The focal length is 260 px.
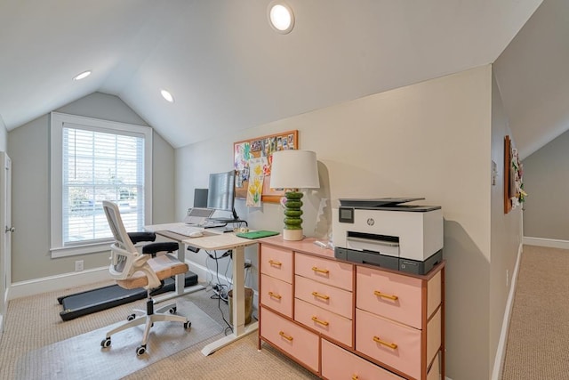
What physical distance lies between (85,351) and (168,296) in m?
0.97

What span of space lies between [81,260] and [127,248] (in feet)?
6.85

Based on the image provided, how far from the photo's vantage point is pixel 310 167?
200cm

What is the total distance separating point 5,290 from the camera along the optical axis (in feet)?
8.20

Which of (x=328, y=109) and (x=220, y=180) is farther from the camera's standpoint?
(x=220, y=180)

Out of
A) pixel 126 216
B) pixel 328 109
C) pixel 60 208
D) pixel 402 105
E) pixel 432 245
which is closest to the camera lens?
pixel 432 245

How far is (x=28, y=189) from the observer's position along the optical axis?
3.07 meters

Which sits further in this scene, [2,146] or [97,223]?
[97,223]

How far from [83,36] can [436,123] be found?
246 centimetres

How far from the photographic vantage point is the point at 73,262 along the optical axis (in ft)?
11.0

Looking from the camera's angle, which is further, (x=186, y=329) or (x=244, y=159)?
(x=244, y=159)

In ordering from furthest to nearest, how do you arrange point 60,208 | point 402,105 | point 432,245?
point 60,208, point 402,105, point 432,245

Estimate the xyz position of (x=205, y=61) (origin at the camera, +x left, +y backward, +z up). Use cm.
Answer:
(74, -242, 121)

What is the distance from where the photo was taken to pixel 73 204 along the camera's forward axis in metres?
3.37

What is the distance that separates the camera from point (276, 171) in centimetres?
205

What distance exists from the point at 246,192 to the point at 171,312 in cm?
143

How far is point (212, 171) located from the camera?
3459 millimetres

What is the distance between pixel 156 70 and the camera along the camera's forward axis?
9.43 feet

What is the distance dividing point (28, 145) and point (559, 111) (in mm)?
6479

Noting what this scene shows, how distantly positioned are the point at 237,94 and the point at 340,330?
2.22 m

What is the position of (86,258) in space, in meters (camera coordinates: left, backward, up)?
(2.65, -3.43, -0.92)

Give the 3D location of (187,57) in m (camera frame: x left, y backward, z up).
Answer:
(0.94, -2.48, 1.28)

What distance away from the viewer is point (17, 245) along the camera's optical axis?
2.98 metres
